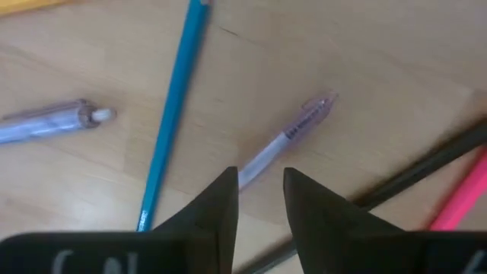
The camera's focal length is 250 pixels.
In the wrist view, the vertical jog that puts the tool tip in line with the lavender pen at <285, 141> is 1.7 cm up.
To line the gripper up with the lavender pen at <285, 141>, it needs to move 0.8 cm right.
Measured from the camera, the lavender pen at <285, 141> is 10.6 cm away.
